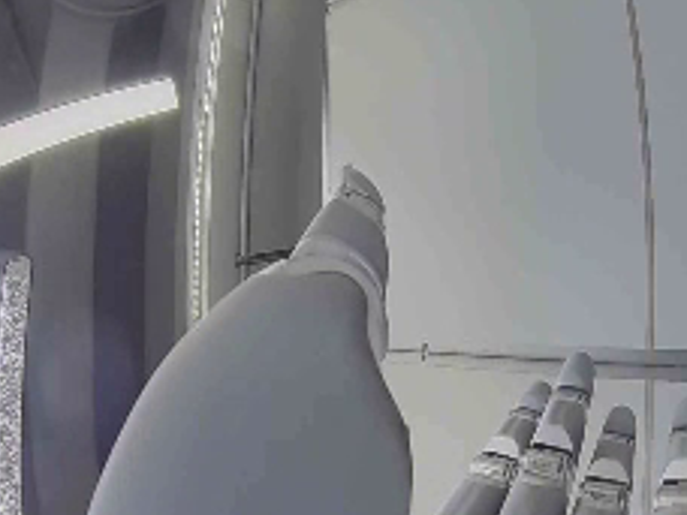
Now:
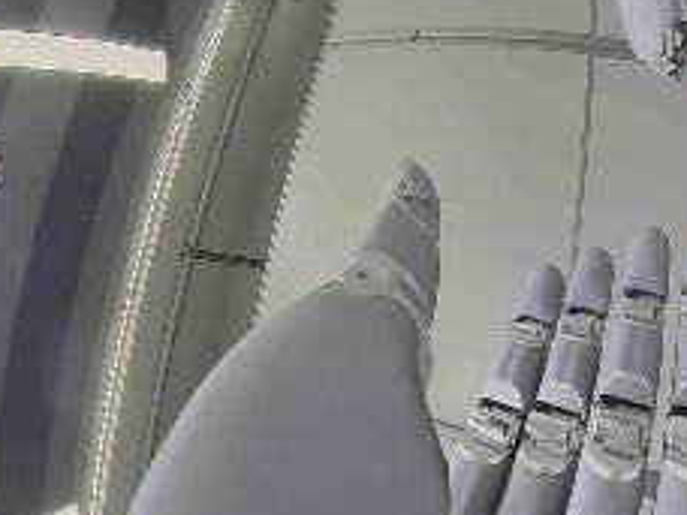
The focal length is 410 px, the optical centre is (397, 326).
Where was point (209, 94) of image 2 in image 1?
[223, 102]
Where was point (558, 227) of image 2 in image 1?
[623, 117]
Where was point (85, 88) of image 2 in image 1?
[103, 144]
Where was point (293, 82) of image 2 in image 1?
[306, 55]
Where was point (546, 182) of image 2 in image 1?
[600, 72]
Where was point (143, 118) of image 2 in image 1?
[167, 149]
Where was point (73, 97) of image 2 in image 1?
[94, 158]
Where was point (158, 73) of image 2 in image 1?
[169, 101]
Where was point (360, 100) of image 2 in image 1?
[381, 49]
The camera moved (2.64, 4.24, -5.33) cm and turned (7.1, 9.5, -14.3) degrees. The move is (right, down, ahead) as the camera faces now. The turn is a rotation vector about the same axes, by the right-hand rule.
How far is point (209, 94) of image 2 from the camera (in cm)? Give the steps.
Match in image 1: (223, 102)
Lens distortion: too large to triangulate
Estimated depth ≈ 160.2 cm
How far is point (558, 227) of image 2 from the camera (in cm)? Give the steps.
Match in image 1: (623, 117)
Lens distortion: too large to triangulate
Estimated depth ≈ 85.9 cm
